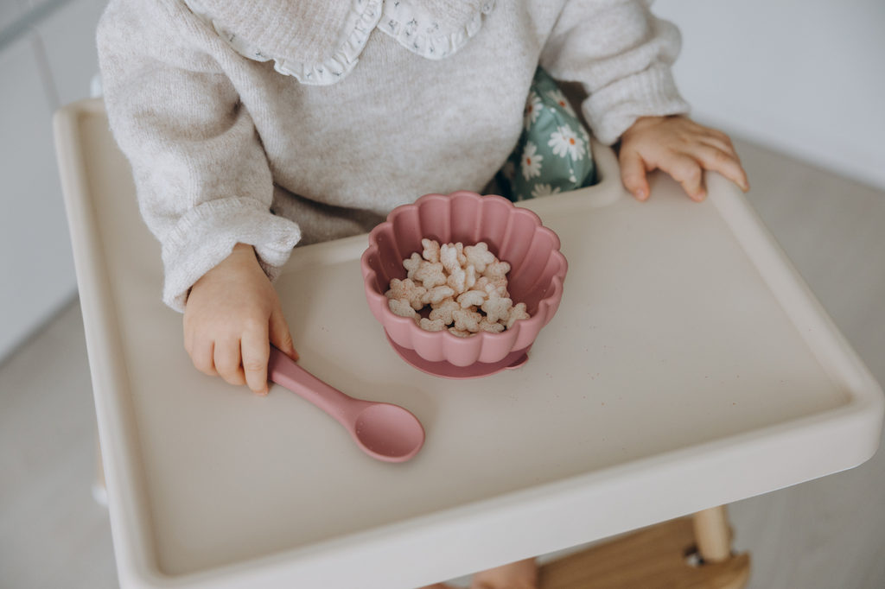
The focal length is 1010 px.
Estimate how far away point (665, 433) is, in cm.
55.5
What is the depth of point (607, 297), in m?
0.62
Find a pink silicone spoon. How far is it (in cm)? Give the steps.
Pixel: (353, 412)
Opposite edges: (267, 363), (419, 449)
Apparent size = √((419 - 267)² + (449 - 363)²) = 175 px
Actual size ≈ 9.6 cm
Distance from the camera = focal length × actual size / apparent size = 1010 × 9.6 / 175 = 55.4 cm
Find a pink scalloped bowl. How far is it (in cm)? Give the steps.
Pixel: (467, 229)
Opposite edges: (360, 261), (563, 279)
Apparent size = √((563 - 360)² + (279 - 261)²) = 204 px
Actual size ≈ 12.1 cm
Distance from the camera = focal length × actual size / apparent size = 1010 × 12.1 / 204 = 59.9 cm
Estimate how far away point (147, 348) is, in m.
0.59
